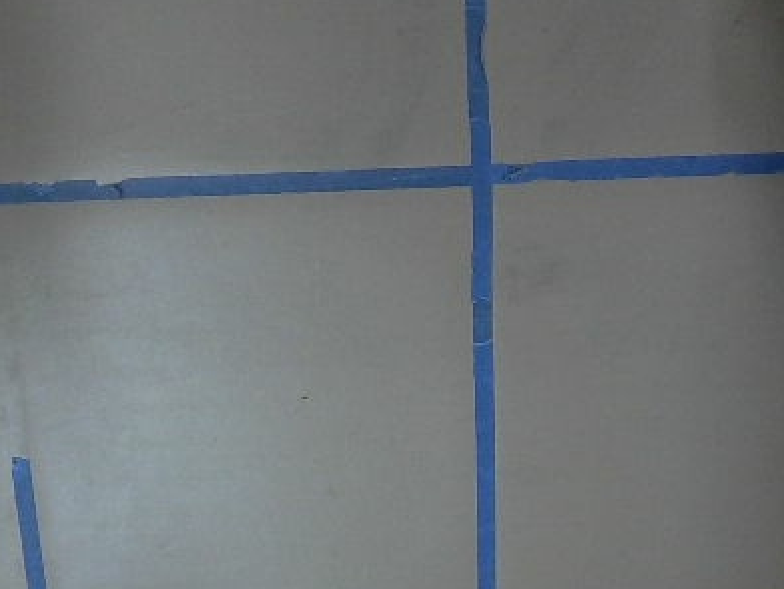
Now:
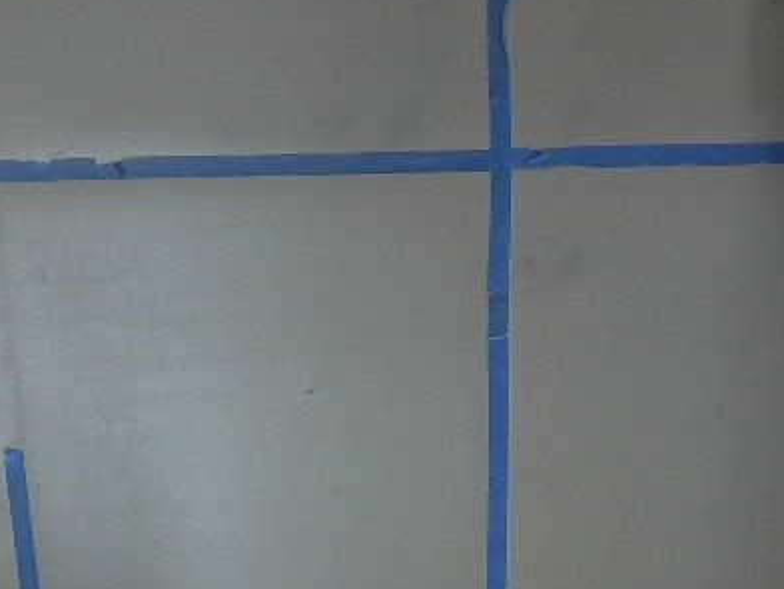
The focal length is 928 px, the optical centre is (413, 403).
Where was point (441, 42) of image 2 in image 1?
[423, 65]
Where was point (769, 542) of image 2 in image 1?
[747, 535]
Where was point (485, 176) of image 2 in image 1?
[467, 191]
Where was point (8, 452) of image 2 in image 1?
[16, 461]
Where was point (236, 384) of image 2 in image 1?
[233, 392]
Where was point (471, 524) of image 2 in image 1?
[461, 523]
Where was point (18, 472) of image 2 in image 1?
[25, 480]
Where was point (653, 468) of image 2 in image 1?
[634, 466]
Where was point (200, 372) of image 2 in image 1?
[199, 381]
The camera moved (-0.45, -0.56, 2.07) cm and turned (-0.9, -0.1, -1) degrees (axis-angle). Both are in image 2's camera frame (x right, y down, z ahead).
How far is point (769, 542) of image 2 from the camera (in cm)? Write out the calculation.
Match in image 1: (747, 535)
Lens distortion: small
Corrected for the turn = (747, 535) rotated by (0.9, 0.1, 1) degrees = (746, 526)
Shift in x = 746 - 769 = -23 px
Pixels from centre = 746 - 413 = 333 px
Depth = (focal length × move right - pixels from centre × move ahead) / shift = (928 × (-0.45) - 333 × 2.07) / (-23) = (-417.6 - 689.31) / (-23) = -1106.91 / (-23) = 48.1 cm
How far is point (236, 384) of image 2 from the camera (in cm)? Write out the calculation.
Match in image 1: (233, 392)
Lens distortion: small
Corrected for the turn = (233, 392) rotated by (0.9, 0.1, 1) degrees = (235, 374)
Shift in y = 374 - 384 = -10 px
Pixels from centre = 374 - 403 = -29 px
Depth = (focal length × move down - pixels from centre × move ahead) / shift = (928 × (-0.56) - (-29) × 2.07) / (-10) = (-519.68 - (-60.03)) / (-10) = -459.65 / (-10) = 46.0 cm
